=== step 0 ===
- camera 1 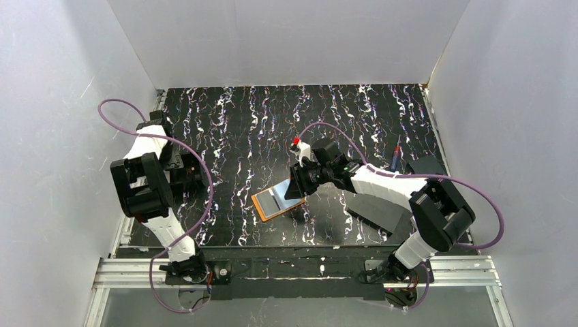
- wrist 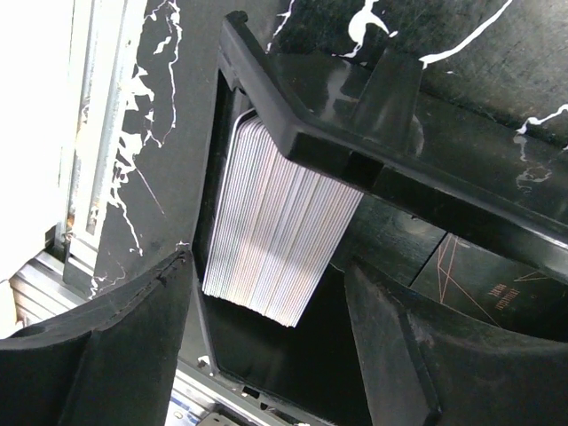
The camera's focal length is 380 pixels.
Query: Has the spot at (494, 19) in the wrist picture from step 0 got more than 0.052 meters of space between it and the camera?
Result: yes
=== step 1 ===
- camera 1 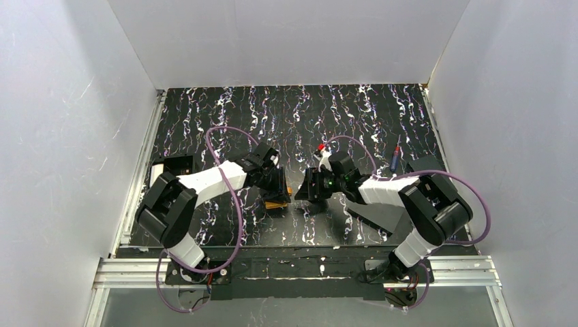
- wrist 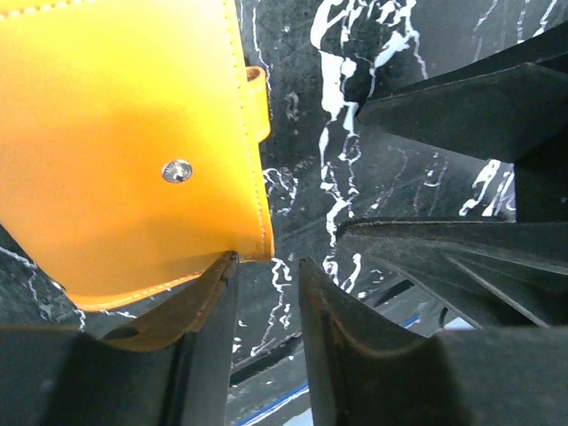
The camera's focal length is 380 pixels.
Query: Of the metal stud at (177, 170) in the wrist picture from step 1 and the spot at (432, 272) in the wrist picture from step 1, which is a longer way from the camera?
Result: spot at (432, 272) in the wrist picture from step 1
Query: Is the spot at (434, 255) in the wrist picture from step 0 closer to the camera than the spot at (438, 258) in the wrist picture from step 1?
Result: no
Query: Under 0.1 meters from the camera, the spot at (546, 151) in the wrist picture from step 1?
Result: no
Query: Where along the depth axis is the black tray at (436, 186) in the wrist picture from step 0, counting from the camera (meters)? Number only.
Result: 0.076
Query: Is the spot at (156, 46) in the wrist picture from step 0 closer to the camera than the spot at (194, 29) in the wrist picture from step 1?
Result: no
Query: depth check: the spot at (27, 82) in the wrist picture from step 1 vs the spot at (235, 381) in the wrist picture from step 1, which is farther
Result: spot at (235, 381) in the wrist picture from step 1
